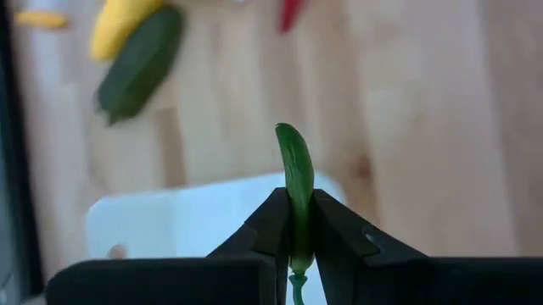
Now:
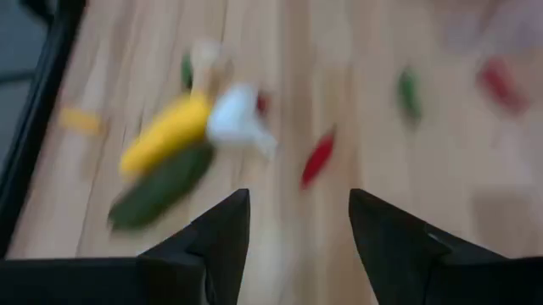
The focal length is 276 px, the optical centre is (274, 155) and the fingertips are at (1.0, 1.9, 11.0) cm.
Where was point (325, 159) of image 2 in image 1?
out of view
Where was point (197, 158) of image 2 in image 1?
[167, 23]
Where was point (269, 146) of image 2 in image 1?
out of view
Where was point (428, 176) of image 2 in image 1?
out of view
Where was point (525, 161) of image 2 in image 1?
out of view
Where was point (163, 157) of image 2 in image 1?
[132, 32]
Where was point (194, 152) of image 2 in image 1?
[162, 16]
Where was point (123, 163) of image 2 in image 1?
[94, 48]
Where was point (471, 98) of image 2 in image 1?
out of view
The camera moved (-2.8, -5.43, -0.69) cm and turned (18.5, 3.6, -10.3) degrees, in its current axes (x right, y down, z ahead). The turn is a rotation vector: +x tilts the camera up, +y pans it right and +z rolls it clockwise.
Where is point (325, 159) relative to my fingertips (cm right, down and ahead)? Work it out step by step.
Match in image 1: out of view, so can't triangulate
Depth by eye: about 26.5 cm
Right of the camera = (x - centre x) * depth / focal length = (325 - 274) * 26.5 / 276 = 4.9 cm
Down from the camera = (y - centre y) * depth / focal length = (159 - 155) * 26.5 / 276 = 0.4 cm
Offset = (right, down, depth) - fingertips = (4.9, 0.4, 26.5) - (1.0, 1.9, 11.0) = (3.9, -1.5, 15.5) cm
Is that point where the fingertips would close? no
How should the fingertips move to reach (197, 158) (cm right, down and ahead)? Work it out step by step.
Match in image 1: (167, 23)
Lens distortion: small
Corrected for the turn = (167, 23) rotated by (-18.5, -3.6, 10.3) degrees = (175, 102)
Disparity in y = 102 - 158 = -56 px
Pixels from centre = 102 - 155 = -53 px
Depth = (focal length * move down - pixels from centre * move ahead) / disparity = (276 * (-5.43) - (-53) * (-0.69)) / (-56) = (-1498.68 - 36.57) / (-56) = -1535.25 / (-56) = 27.4 cm
Right of the camera = (x - centre x) * depth / focal length = (197 - 274) * 27.4 / 276 = -7.6 cm
Down from the camera = (y - centre y) * depth / focal length = (158 - 155) * 27.4 / 276 = 0.3 cm
Offset = (right, down, depth) - fingertips = (-7.6, 0.3, 27.4) - (1.0, 1.9, 11.0) = (-8.6, -1.6, 16.4) cm
Is that point where the fingertips would close? no
